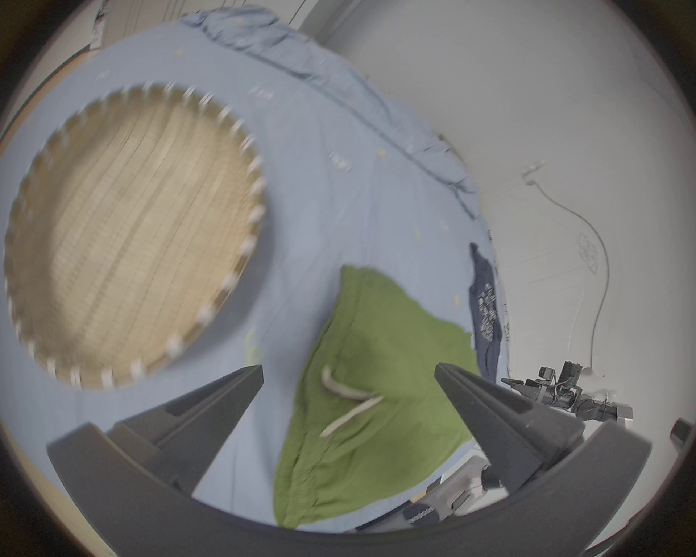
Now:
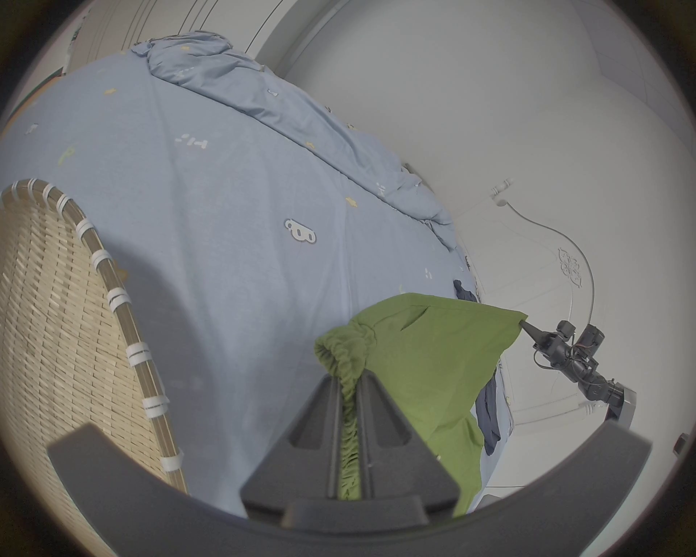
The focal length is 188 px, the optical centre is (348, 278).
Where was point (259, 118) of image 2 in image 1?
[309, 80]
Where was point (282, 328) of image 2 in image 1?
[323, 213]
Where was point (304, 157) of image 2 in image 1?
[344, 114]
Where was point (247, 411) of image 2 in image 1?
[292, 253]
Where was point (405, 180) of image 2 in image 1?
[433, 144]
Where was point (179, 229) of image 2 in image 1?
[259, 143]
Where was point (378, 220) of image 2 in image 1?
[403, 171]
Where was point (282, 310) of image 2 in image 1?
[324, 203]
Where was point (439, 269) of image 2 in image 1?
[458, 228]
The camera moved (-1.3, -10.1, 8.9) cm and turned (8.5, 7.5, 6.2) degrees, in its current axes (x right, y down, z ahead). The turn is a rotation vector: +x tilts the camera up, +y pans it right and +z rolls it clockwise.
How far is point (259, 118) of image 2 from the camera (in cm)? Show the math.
Match in image 1: (309, 80)
Lens distortion: too large to triangulate
Depth ≈ 31.0 cm
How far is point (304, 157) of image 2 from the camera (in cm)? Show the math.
Match in image 1: (344, 114)
Lens distortion: too large to triangulate
Depth ≈ 36.0 cm
